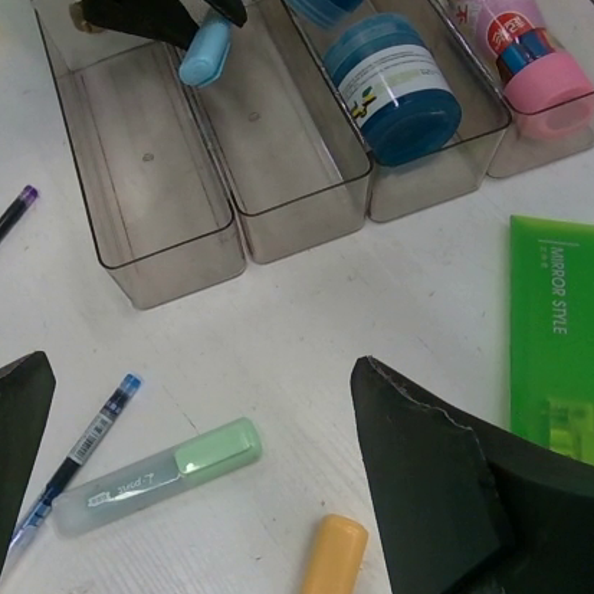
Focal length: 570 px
Q: In a horizontally flipped copy of this photo, is the pink bottle @ (494,10) to the left or right of the green highlighter @ (232,446)?
A: Left.
Q: Suppose the orange highlighter @ (341,542) is pushed on its left side, camera view. Does it slide toward the pink bottle @ (494,10)?
A: Yes.
Q: Tracing a straight line with your finger from the green highlighter @ (232,446) toward the orange highlighter @ (341,542), do you move right or left?
A: Right.
Q: If you push the blue-lidded jar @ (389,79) toward the centre of the photo, on which side of it are you, left or right?
A: Right.
Q: Sliding a ruler held flat across the picture from its top edge downward, which of the orange highlighter @ (341,542) or the pink bottle @ (494,10) does the ruler reach first?
A: The pink bottle.
Q: If y counts upward from the bottom of the image, does max(y of the pink bottle @ (494,10), y of the green highlighter @ (232,446)) equal the y of the pink bottle @ (494,10)?
A: Yes.
